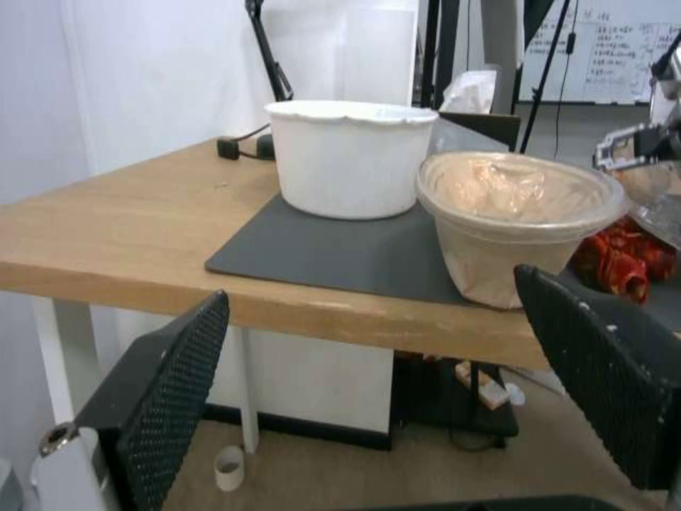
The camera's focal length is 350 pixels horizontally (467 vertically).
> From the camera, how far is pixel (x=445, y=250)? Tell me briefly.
27.7 cm or so.
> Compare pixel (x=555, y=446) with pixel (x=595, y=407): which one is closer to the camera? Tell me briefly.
Pixel (x=595, y=407) is nearer.
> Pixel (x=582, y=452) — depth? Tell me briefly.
Maybe 116.8 cm.
